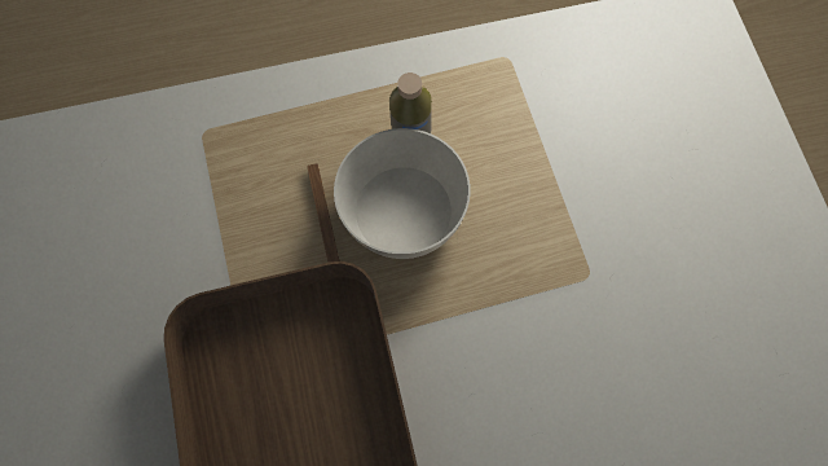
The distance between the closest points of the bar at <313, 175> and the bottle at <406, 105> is 4.3in.
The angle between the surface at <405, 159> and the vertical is 20°.
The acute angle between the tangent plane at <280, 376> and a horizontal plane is 0°.
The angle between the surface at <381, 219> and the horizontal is 0°.
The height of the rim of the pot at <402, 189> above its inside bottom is 2.9in.
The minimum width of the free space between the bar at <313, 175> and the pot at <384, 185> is 1.0in.
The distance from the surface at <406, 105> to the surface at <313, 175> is 6.8in.
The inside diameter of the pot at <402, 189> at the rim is 6.6in.
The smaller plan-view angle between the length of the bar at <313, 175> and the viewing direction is 12°.
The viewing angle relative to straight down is 20°.
